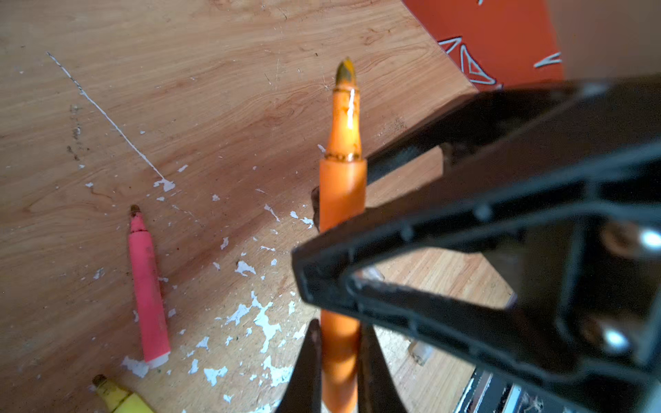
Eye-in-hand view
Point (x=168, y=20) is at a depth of 28.9 centimetres.
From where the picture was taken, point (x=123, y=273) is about 19.2 centimetres away.
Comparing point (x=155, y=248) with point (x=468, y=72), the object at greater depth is point (x=468, y=72).
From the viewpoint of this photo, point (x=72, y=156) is 20.8 centimetres away.
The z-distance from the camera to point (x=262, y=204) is 24.9 centimetres.
